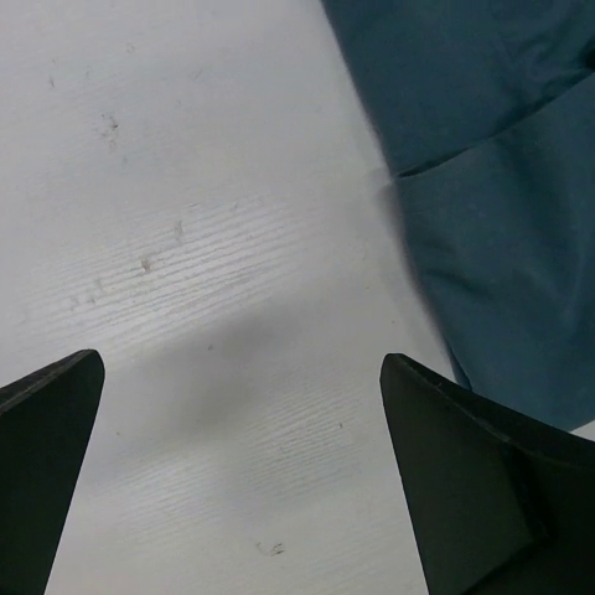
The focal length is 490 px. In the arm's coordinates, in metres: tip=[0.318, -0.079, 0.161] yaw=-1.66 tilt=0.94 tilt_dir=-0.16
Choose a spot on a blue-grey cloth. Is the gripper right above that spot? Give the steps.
Blue-grey cloth: pixel (513, 108)
Where the gripper would land: (228, 346)
Gap right in the image ≈ 0.170 m
Gap up in the image ≈ 0.143 m
Image right, in the arm's axes = (cos(yaw), sin(yaw)) = (cos(-1.66), sin(-1.66)) = (-0.089, -0.996)
Image up, in the arm's axes = (-sin(yaw), cos(yaw)) = (0.996, -0.089)
Move = gap right × image right + gap up × image up = 0.170 × (-0.089, -0.996) + 0.143 × (0.996, -0.089) = (0.127, -0.182) m
Goal = tip + move = (0.318, -0.079) + (0.127, -0.182) = (0.445, -0.261) m
Distance to move = √(0.127² + (-0.182)²) = 0.222 m
Lined up (within 0.02 m)? 0.222 ≥ 0.02, so no
